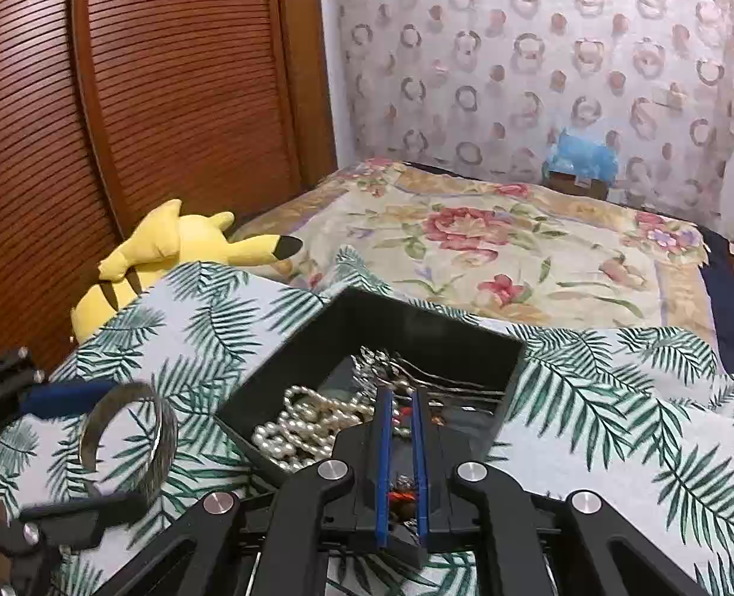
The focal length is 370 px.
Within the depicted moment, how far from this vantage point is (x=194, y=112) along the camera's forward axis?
2.966 feet

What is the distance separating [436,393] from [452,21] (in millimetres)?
2010

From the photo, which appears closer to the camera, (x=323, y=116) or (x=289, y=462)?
(x=289, y=462)

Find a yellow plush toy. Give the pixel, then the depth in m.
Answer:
(165, 246), 0.638 m

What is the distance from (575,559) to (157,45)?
1171 millimetres

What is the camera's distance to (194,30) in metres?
0.775

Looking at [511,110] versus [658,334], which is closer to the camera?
[658,334]

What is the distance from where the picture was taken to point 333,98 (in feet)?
6.951

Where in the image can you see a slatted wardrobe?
(76, 85)

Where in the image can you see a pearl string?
(297, 425)

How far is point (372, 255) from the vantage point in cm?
94.6

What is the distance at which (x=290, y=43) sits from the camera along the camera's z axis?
1092 millimetres

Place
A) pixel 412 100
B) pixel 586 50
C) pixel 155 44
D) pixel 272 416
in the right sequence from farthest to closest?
pixel 412 100 > pixel 586 50 > pixel 155 44 > pixel 272 416

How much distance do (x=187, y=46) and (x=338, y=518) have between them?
1.179 meters

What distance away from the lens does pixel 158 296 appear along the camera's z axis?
391 mm

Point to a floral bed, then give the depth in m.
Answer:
[493, 240], 0.960 m

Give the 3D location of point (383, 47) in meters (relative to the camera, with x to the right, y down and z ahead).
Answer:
(0.062, -1.449, 1.757)

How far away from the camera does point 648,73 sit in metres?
1.109

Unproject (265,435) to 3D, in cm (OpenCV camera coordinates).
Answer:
(-6.4, 8.4, 20.9)

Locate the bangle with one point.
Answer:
(156, 440)

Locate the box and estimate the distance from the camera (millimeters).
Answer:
(279, 365), 216 millimeters

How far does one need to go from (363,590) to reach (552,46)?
6.676 feet

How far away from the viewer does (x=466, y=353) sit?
0.712ft
